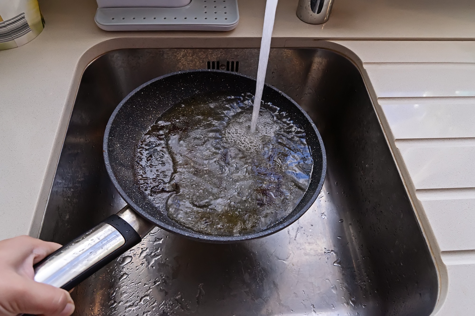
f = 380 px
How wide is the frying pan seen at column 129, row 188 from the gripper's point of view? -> 21.8cm.
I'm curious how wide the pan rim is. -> 24.5cm.
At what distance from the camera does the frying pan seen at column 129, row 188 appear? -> 46.8cm.
